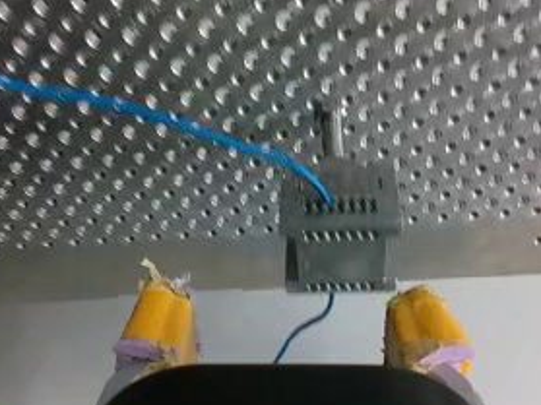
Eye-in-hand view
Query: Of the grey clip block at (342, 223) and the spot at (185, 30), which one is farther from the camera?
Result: The spot at (185, 30).
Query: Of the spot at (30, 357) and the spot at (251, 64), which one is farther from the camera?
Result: The spot at (30, 357).
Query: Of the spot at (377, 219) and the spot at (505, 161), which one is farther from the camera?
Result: The spot at (505, 161).
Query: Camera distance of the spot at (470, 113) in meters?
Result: About 0.333 m.
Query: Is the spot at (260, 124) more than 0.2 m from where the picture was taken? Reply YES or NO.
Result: YES.
